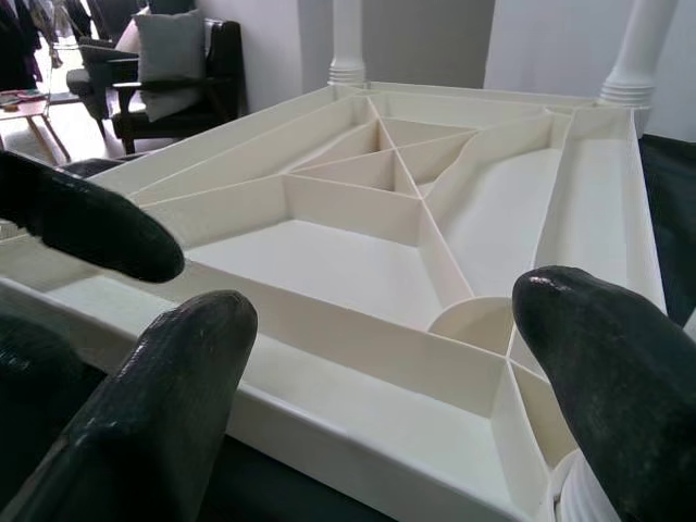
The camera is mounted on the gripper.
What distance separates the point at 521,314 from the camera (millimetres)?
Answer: I'd estimate 99 millimetres.
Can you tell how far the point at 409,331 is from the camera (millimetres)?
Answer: Roughly 155 millimetres.
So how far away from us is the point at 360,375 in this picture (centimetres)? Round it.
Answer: It's roughly 15 centimetres from the lens.
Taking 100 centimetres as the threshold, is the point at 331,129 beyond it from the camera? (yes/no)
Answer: No
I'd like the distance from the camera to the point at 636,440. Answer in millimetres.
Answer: 63 millimetres or so.
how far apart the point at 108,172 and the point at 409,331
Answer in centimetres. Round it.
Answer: It's about 20 centimetres.
